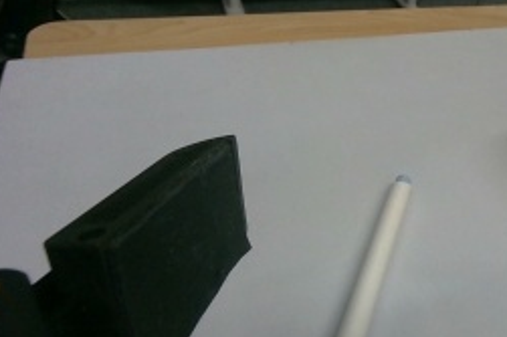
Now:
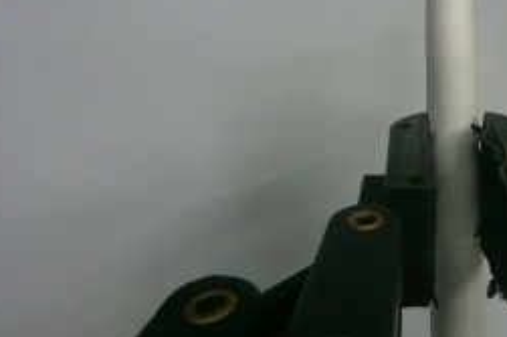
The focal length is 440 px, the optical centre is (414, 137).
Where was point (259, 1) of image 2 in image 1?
[321, 132]
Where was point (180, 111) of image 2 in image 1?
[272, 195]
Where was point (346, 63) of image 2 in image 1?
[376, 171]
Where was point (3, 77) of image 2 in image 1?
hidden
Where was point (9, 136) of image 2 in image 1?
hidden
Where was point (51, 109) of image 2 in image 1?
hidden
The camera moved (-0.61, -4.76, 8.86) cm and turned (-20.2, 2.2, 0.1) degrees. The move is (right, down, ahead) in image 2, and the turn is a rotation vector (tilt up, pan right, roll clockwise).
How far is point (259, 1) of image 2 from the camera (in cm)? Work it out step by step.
In image 1: (321, 132)
Lens distortion: small
Without the rotation = (321, 132) rotated by (20.2, -2.2, -0.1) degrees = (296, -31)
Shift in x = 296 - 259 = 37 px
Pixels from centre = 296 - 414 = -118 px
Depth = (focal length · move right - pixels from centre · move ahead) / shift = (440 · (-0.61) - (-118) · 8.86) / 37 = (-268.4 - (-1045.48)) / 37 = 777.08 / 37 = 21.0 cm
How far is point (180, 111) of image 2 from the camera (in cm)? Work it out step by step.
In image 1: (272, 195)
Lens distortion: small
Without the rotation = (272, 195) rotated by (20.2, -2.2, -0.1) degrees = (250, 38)
Shift in y = 38 - 111 = -73 px
Pixels from centre = 38 - 137 = -99 px
Depth = (focal length · move down - pixels from centre · move ahead) / shift = (440 · (-4.76) - (-99) · 8.86) / (-73) = (-2094.4 - (-877.14)) / (-73) = -1217.26 / (-73) = 16.7 cm
